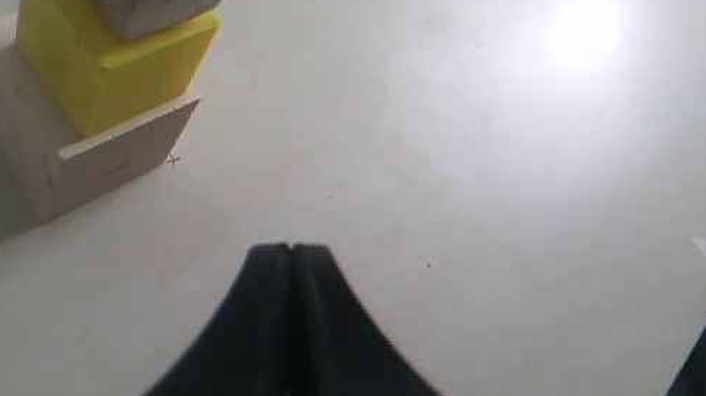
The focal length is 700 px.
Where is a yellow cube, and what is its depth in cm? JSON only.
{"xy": [102, 77], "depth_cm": 28.0}
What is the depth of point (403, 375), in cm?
7.9
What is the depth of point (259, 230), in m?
0.418
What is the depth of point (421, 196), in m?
0.478
